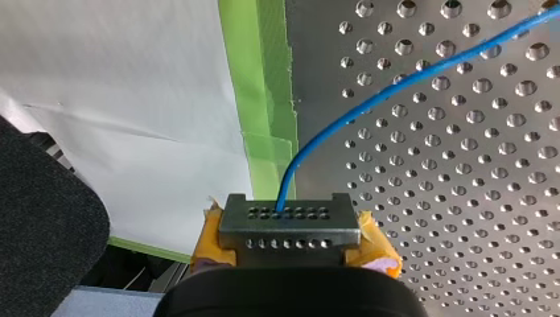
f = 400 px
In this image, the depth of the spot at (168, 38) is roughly 26 cm.
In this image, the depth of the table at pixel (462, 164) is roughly 25 cm.
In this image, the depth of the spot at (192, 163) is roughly 35 cm.
